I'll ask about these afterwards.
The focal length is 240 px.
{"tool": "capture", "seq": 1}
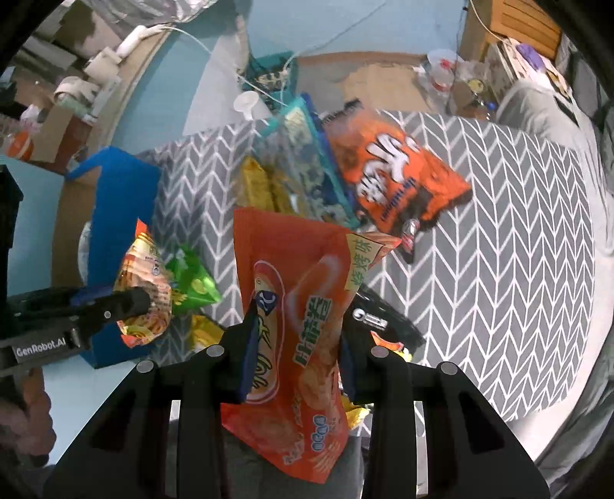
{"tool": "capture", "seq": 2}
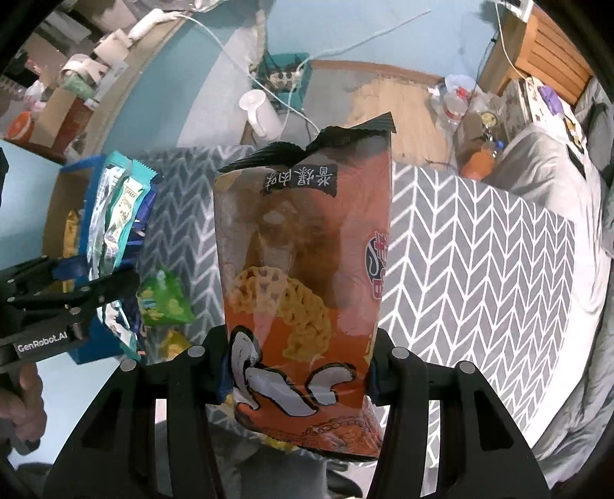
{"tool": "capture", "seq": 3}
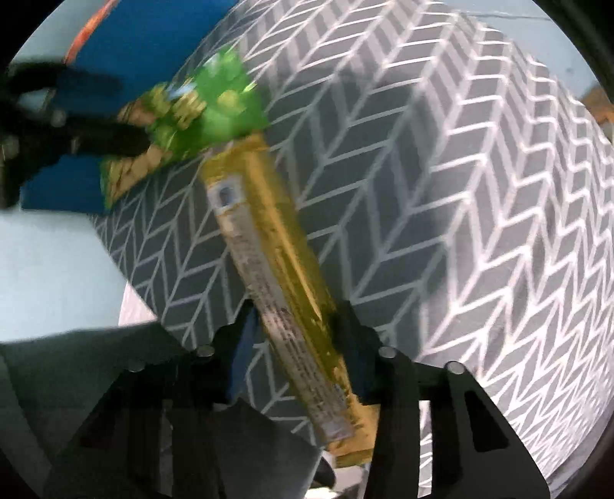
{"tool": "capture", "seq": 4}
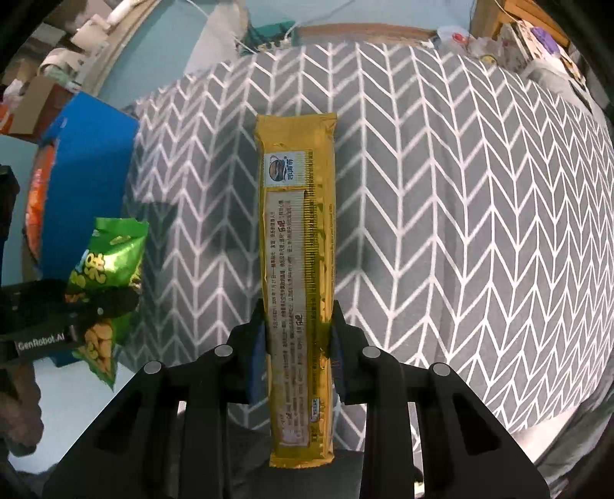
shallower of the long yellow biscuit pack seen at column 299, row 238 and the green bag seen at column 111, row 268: the long yellow biscuit pack
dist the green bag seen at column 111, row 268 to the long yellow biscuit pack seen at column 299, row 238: 14.9cm
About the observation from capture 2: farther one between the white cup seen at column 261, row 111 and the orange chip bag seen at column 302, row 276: the white cup
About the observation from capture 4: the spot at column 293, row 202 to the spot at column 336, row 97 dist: 11.9cm
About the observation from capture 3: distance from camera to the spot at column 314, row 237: 11.6cm
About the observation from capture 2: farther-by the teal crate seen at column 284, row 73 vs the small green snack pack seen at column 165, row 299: 74.7cm
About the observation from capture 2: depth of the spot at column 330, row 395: 7.7cm
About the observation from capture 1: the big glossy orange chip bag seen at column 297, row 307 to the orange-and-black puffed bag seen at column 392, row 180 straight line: 13.5cm
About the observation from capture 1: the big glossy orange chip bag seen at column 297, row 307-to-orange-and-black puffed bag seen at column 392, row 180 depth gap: 7.3cm
